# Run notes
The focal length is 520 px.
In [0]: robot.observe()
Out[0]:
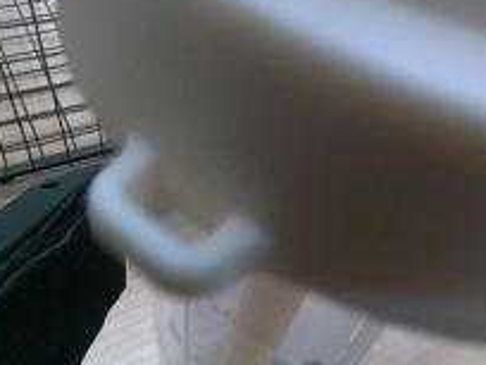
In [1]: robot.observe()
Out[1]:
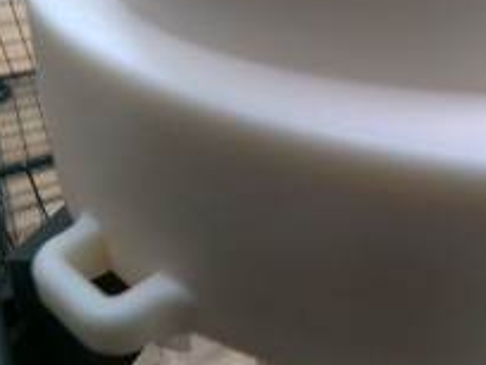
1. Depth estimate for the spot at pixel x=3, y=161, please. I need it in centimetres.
Roughly 31.2 centimeters
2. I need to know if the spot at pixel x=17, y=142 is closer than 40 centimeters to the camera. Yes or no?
Yes
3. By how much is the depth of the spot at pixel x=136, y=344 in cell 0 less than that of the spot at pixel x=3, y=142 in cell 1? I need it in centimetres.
14.1 centimeters
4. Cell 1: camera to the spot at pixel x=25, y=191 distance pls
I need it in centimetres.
Roughly 29.4 centimeters
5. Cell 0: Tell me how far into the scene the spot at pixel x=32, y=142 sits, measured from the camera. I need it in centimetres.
Roughly 22.9 centimeters
